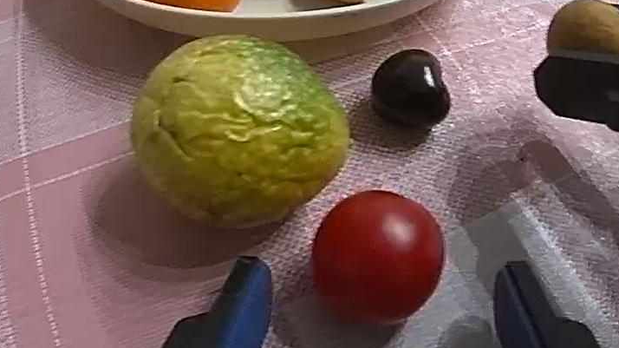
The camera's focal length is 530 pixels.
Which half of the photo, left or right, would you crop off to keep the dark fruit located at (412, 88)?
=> left
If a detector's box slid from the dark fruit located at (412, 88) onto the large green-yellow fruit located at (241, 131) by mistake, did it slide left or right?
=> left
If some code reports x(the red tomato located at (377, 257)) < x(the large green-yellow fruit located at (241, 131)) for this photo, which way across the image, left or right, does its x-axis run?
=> left
